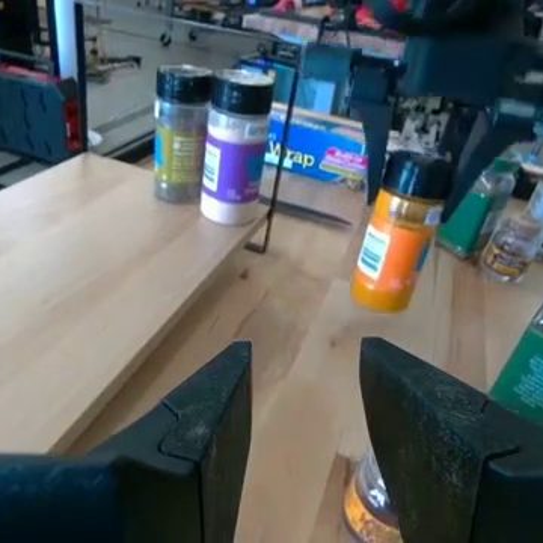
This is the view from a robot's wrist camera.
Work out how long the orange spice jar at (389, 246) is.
11.4 cm
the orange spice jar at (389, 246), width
4.6 cm
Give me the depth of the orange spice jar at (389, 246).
33.4 cm
